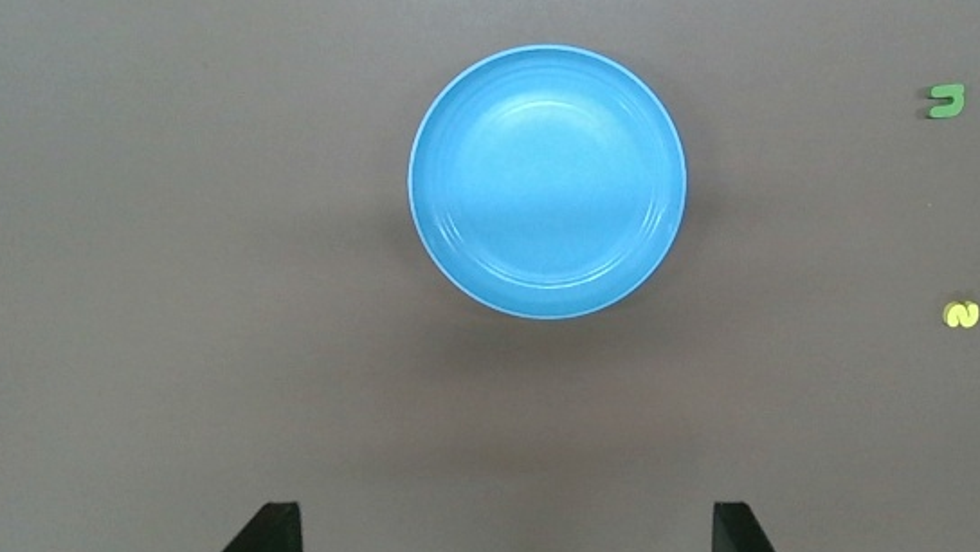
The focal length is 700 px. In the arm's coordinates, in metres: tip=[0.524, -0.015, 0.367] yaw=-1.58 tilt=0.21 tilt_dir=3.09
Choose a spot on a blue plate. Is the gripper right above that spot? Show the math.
Blue plate: at (544, 177)
Going straight down, the gripper lands at: (542, 191)
Offset right in the picture ≈ 0.002 m
Offset up in the picture ≈ 0.011 m
Picture right, in the arm's axes = (cos(yaw), sin(yaw)) = (cos(-1.58), sin(-1.58)) = (-0.009, -1.000)
Picture up, in the arm's axes = (-sin(yaw), cos(yaw)) = (1.000, -0.009)
Move = offset right · picture right + offset up · picture up = 0.002 · (-0.009, -1.000) + 0.011 · (1.000, -0.009) = (0.011, -0.002) m
Goal = tip + move = (0.524, -0.015) + (0.011, -0.002) = (0.535, -0.017) m
Distance to move = √(0.011² + (-0.002)²) = 0.011 m
Lined up (within 0.02 m)? 0.011 < 0.02, so yes
